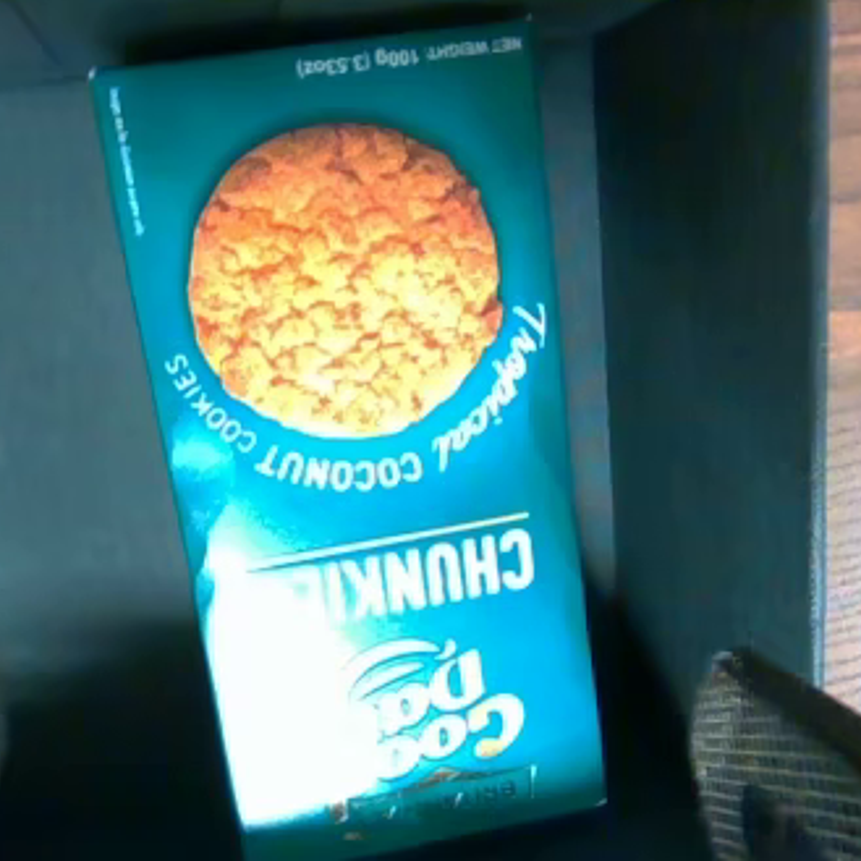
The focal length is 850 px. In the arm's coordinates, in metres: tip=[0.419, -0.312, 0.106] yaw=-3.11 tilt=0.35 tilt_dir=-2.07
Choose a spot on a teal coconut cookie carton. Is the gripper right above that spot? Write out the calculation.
Teal coconut cookie carton: pixel (325, 168)
Spot straight below the gripper: (274, 520)
Gap right in the image ≈ 0.009 m
Gap up in the image ≈ 0.063 m
Image right, in the arm's axes = (cos(yaw), sin(yaw)) = (cos(-3.11), sin(-3.11)) = (-1.000, -0.032)
Image up, in the arm's axes = (-sin(yaw), cos(yaw)) = (0.032, -1.000)
Move = gap right × image right + gap up × image up = 0.009 × (-1.000, -0.032) + 0.063 × (0.032, -1.000) = (-0.007, -0.063) m
Goal = tip + move = (0.419, -0.312) + (-0.007, -0.063) = (0.412, -0.375) m
Length of the move = √((-0.007)² + (-0.063)²) = 0.063 m
Lined up (within 0.02 m)? 0.063 ≥ 0.02, so no
